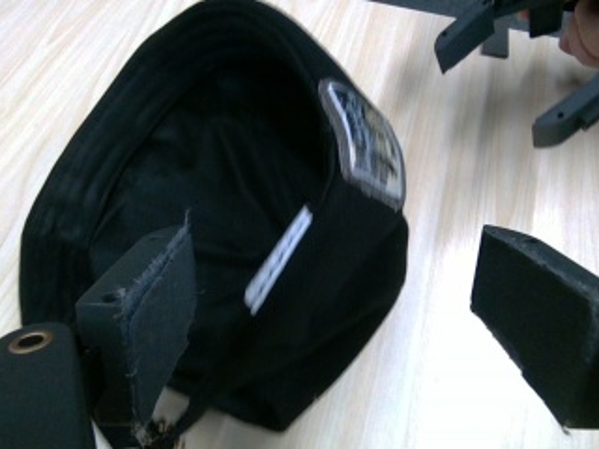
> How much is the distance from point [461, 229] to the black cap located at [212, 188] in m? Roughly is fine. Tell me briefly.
0.16 m
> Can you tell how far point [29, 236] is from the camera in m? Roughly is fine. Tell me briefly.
It's about 0.22 m away.
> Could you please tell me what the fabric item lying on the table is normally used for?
It looks like a hat, which is normally worn on the head.
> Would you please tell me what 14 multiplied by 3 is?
14 multiplied by 3 is 42.
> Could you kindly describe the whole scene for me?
A black fabric hat with a shiny patch and a small white label lies with its opening showing on a pale wood-grain surface. Dark gripper jaws, one with a frayed edge, reach in from the lower left and the right. At the top right there are more dark gripper-like parts and a bit of what looks like a person's hand.
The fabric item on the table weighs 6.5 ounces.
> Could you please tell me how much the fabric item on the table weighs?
The fabric item weighs 6.5 ounces.
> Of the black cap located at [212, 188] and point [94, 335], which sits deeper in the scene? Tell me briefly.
The black cap located at [212, 188] is more distant.
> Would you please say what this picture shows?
The picture shows what looks like a black fabric hat lying on a light wood-grain surface between dark gripper jaws.
